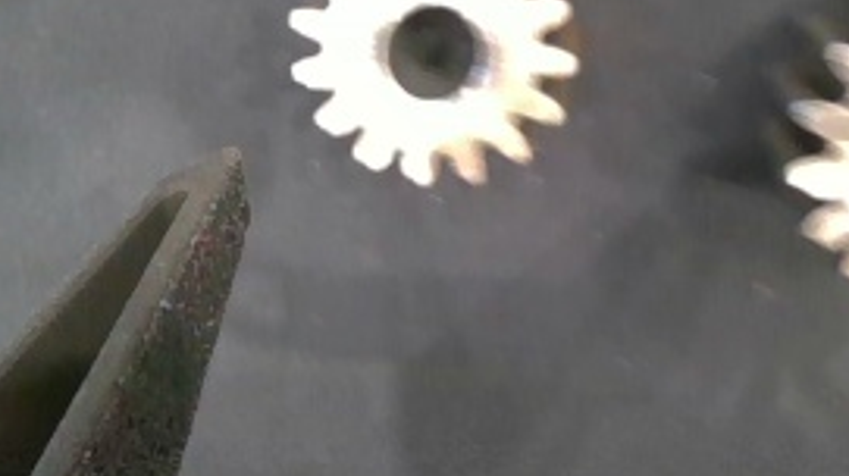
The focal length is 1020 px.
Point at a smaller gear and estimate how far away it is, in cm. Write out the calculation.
Location: (430, 32)
Endpoints: (321, 46), (556, 46)
Size in the image = 556 - 321 = 235 px
Physical size ≈ 3.5 cm
Depth = focal length * physical size / size in the image = 1020 * 3.5 / 235 = 15.2 cm
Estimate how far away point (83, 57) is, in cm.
17.9
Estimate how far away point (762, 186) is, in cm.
18.5
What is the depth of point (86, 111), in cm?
18.3
